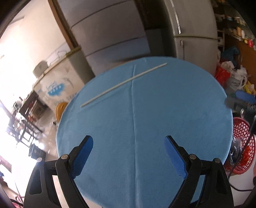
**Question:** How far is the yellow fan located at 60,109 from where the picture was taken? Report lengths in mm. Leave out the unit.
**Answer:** 1012

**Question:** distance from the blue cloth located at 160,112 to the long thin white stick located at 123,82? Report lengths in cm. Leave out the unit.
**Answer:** 28.0

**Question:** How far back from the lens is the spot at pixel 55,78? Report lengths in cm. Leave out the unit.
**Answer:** 97.4

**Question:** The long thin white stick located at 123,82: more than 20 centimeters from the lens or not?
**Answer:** yes

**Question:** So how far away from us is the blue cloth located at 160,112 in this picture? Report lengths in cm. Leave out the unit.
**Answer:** 32.5

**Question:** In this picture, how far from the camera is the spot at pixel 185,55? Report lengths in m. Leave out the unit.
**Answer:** 0.674

